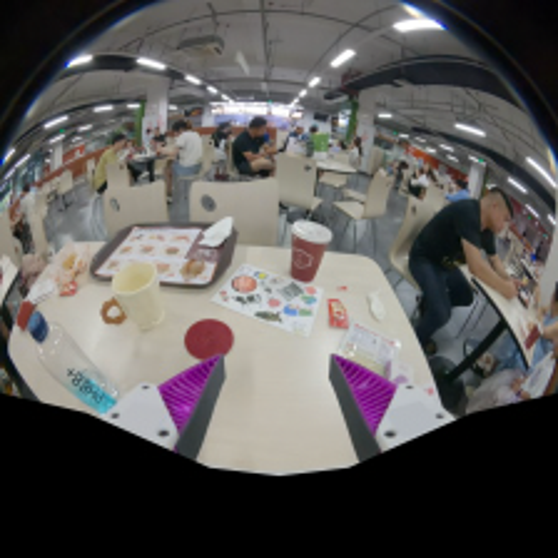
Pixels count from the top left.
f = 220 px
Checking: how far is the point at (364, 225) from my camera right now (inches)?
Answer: 108.9 inches
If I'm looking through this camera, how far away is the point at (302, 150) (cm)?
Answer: 216.6 centimeters
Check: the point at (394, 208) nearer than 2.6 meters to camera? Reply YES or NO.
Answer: NO
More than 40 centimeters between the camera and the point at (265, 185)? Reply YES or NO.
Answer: YES
